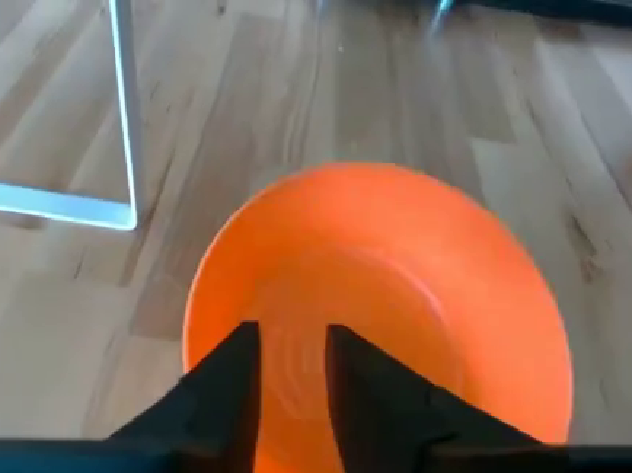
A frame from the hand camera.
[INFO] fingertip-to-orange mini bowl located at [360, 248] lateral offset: Right by 0.9 inches.
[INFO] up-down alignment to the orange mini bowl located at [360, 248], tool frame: Up by 0.4 inches.
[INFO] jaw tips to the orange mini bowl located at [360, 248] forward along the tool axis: 1.8 inches.
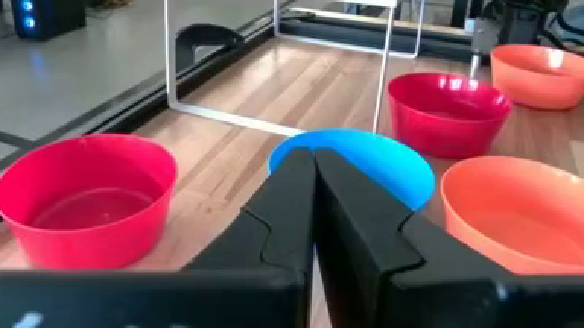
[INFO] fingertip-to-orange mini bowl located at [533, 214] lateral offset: Right by 7.1 inches.
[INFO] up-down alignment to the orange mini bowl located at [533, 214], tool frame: Down by 6.1 inches.
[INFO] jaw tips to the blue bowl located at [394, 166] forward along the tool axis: 9.6 inches.
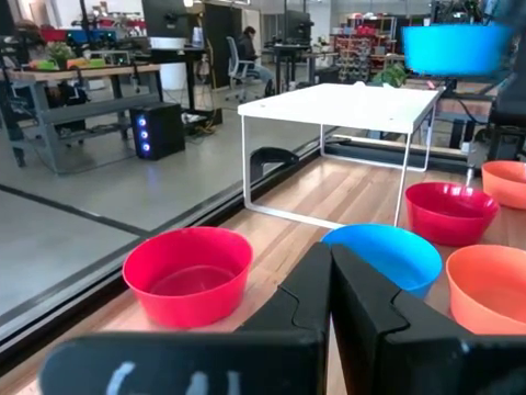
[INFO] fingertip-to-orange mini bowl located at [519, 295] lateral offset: Right by 8.0 inches.
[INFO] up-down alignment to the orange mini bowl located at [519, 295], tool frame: Down by 5.9 inches.
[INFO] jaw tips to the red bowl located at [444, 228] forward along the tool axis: 11.7 inches.
